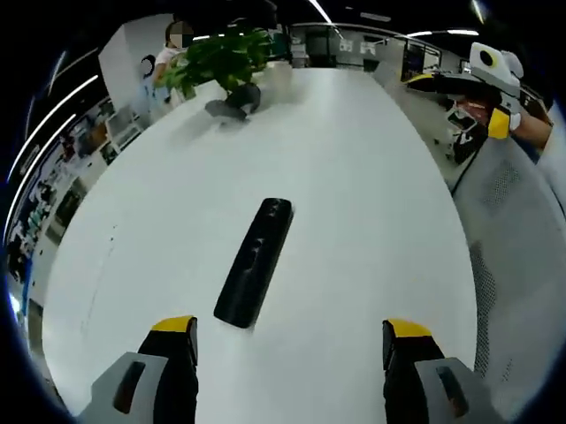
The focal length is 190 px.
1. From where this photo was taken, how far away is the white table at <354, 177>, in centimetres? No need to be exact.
Estimated at 26 cm.
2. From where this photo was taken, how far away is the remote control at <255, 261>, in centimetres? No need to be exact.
Estimated at 18 cm.
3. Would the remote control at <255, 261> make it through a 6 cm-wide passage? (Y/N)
Y.
